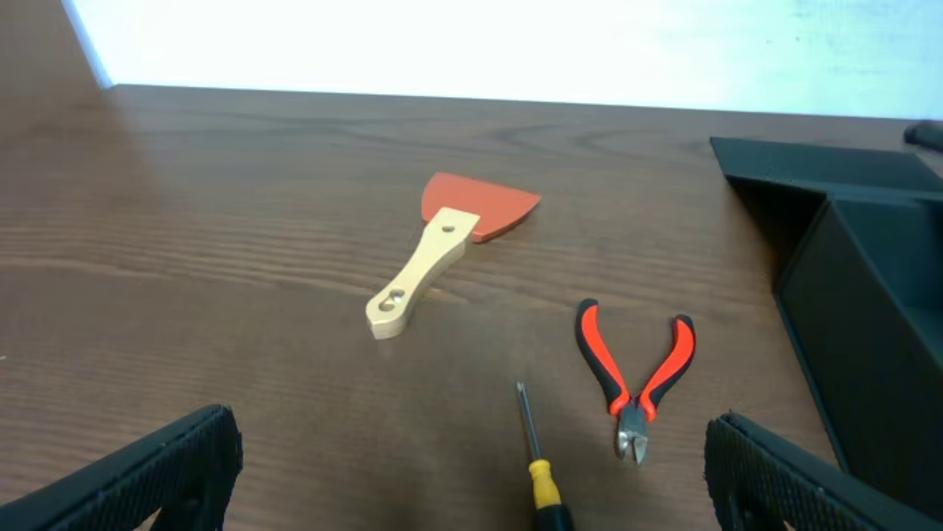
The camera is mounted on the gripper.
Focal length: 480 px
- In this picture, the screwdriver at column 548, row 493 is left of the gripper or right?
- right
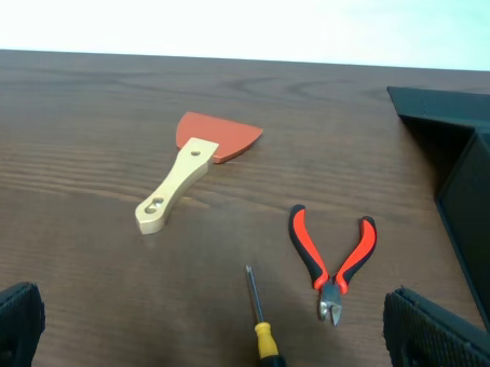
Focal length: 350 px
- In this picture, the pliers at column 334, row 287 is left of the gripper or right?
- right
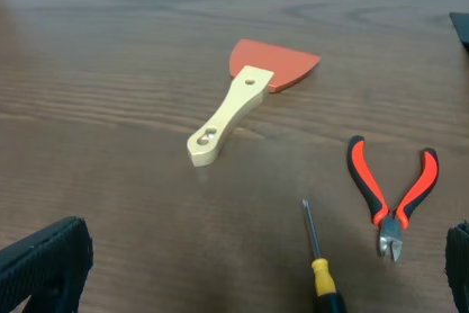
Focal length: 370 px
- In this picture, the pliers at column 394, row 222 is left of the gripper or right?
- right
